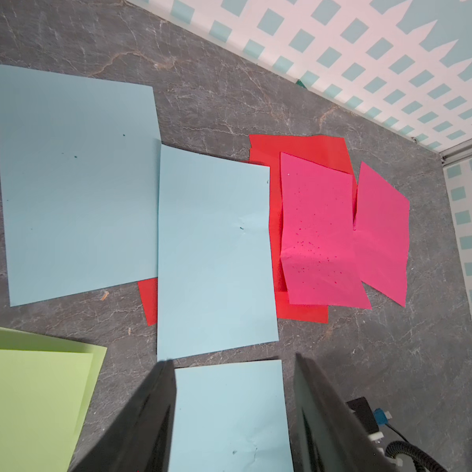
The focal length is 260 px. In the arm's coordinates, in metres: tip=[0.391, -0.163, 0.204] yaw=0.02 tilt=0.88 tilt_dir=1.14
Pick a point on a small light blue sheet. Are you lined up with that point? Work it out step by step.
Small light blue sheet: at (231, 435)
Going straight down, the gripper lands at: (138, 339)
Error right in the image ~ 0.102 m
Error up in the image ~ -0.090 m
Image right, in the arm's axes = (cos(yaw), sin(yaw)) = (cos(0.02), sin(0.02)) = (1.000, 0.020)
Image up, in the arm's axes = (-sin(yaw), cos(yaw)) = (-0.020, 1.000)
Move = error right * image right + error up * image up = 0.102 * (1.000, 0.020) + (-0.090) * (-0.020, 1.000) = (0.104, -0.088) m
Goal = tip + move = (0.391, -0.163) + (0.104, -0.088) = (0.495, -0.251) m
Length of the move = sqrt(0.104**2 + (-0.088)**2) = 0.136 m
Lined up (within 0.02 m)? 0.136 >= 0.02, so no
